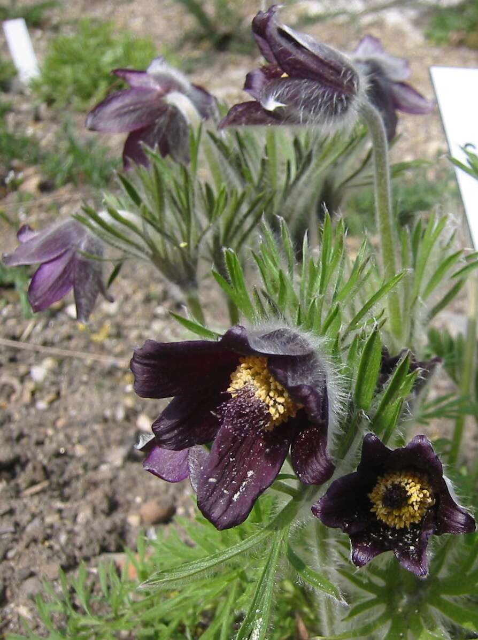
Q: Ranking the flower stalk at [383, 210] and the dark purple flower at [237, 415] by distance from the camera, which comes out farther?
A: flower stalk
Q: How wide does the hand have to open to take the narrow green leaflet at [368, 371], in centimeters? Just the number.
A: 0.4
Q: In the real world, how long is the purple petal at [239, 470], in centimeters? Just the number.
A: 2.6
